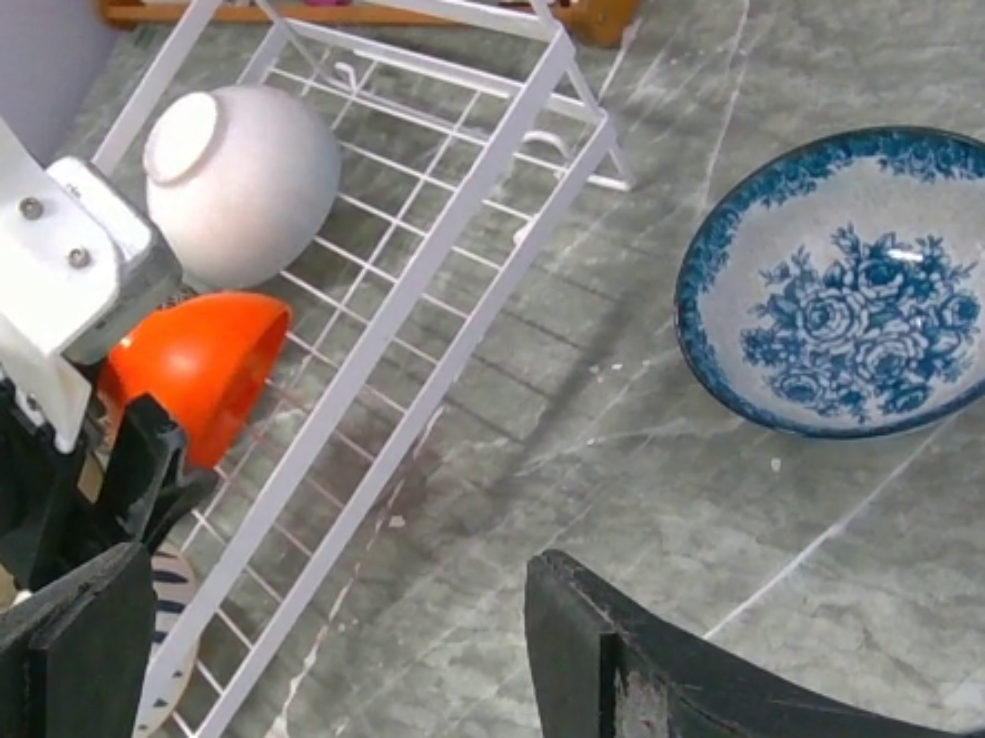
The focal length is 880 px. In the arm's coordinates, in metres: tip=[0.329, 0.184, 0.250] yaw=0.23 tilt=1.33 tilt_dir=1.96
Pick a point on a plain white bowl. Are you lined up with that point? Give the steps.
Plain white bowl: at (239, 161)
Where the gripper would land, going straight down: (712, 705)
Error right in the picture: about -0.169 m
Error up in the picture: about 0.271 m
Picture right, in the arm's axes = (cos(yaw), sin(yaw)) = (cos(0.23), sin(0.23)) = (0.974, 0.228)
Picture up, in the arm's axes = (-sin(yaw), cos(yaw)) = (-0.228, 0.974)
Move = error right * picture right + error up * picture up = -0.169 * (0.974, 0.228) + 0.271 * (-0.228, 0.974) = (-0.226, 0.225) m
New position = tip + move = (0.329, 0.184) + (-0.226, 0.225) = (0.103, 0.409) m
Distance to move = sqrt((-0.226)^2 + 0.225^2) = 0.319 m
Lined up (within 0.02 m)? 0.319 >= 0.02, so no
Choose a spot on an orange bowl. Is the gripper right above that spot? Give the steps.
Orange bowl: at (205, 352)
Where the gripper would land, going straight down: (712, 705)
Error right in the picture: about -0.156 m
Error up in the picture: about 0.143 m
Picture right, in the arm's axes = (cos(yaw), sin(yaw)) = (cos(0.23), sin(0.23)) = (0.974, 0.228)
Picture up, in the arm's axes = (-sin(yaw), cos(yaw)) = (-0.228, 0.974)
Move = error right * picture right + error up * picture up = -0.156 * (0.974, 0.228) + 0.143 * (-0.228, 0.974) = (-0.185, 0.104) m
New position = tip + move = (0.329, 0.184) + (-0.185, 0.104) = (0.144, 0.288) m
Distance to move = sqrt((-0.185)^2 + 0.104^2) = 0.212 m
Lined up (within 0.02 m)? 0.212 >= 0.02, so no
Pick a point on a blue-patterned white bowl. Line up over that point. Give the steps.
Blue-patterned white bowl: at (872, 278)
Where the gripper would land, going straight down: (712, 705)
Error right in the picture: about 0.087 m
Error up in the picture: about 0.154 m
Picture right, in the arm's axes = (cos(yaw), sin(yaw)) = (cos(0.23), sin(0.23)) = (0.974, 0.228)
Picture up, in the arm's axes = (-sin(yaw), cos(yaw)) = (-0.228, 0.974)
Move = error right * picture right + error up * picture up = 0.087 * (0.974, 0.228) + 0.154 * (-0.228, 0.974) = (0.050, 0.170) m
New position = tip + move = (0.329, 0.184) + (0.050, 0.170) = (0.379, 0.354) m
Distance to move = sqrt(0.050^2 + 0.170^2) = 0.177 m
Lined up before the move (within 0.02 m)? 0.177 >= 0.02, so no
